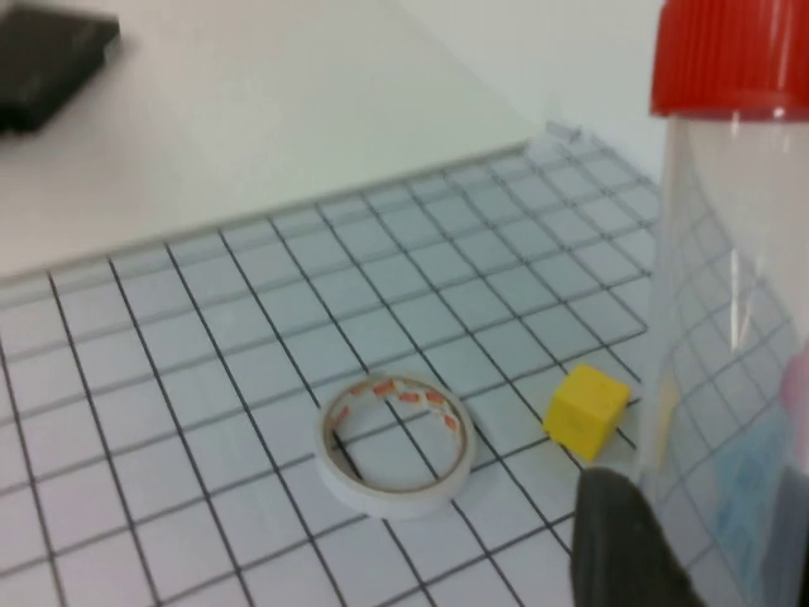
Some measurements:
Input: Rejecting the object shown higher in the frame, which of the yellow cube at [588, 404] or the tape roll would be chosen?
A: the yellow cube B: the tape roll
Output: B
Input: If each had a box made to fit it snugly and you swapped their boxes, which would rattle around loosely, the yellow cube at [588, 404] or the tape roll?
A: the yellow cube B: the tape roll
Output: A
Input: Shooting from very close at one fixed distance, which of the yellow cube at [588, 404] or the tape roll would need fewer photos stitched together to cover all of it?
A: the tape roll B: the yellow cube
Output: B
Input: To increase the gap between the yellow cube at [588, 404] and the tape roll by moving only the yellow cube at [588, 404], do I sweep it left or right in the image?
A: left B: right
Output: B
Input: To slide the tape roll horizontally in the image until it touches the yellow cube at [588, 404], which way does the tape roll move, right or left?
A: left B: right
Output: B
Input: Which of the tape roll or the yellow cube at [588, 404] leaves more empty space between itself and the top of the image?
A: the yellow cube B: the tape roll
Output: B
